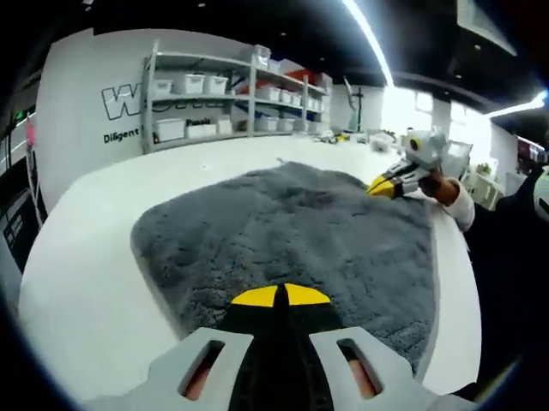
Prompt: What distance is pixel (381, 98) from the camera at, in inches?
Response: 169.1 inches

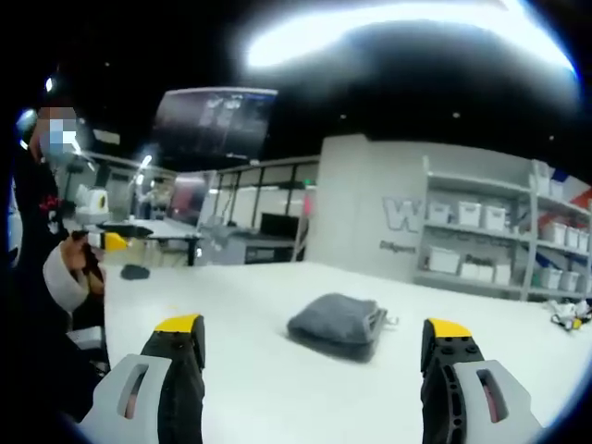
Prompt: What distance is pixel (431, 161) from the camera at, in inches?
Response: 95.6 inches

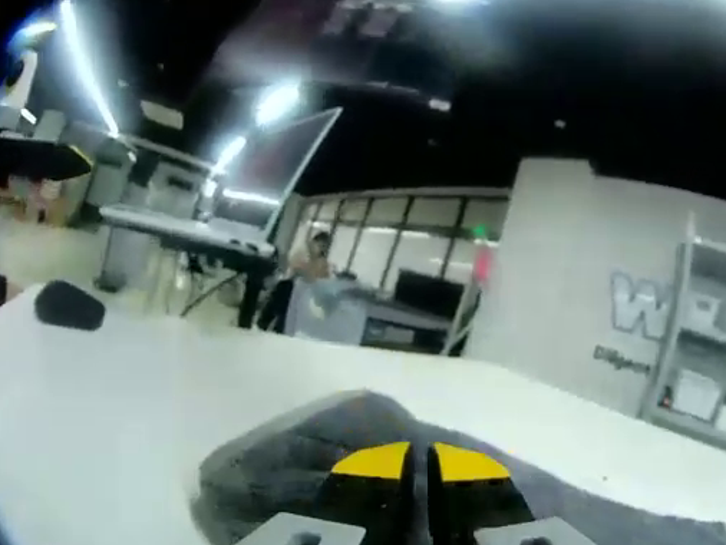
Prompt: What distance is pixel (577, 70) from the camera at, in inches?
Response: 58.3 inches

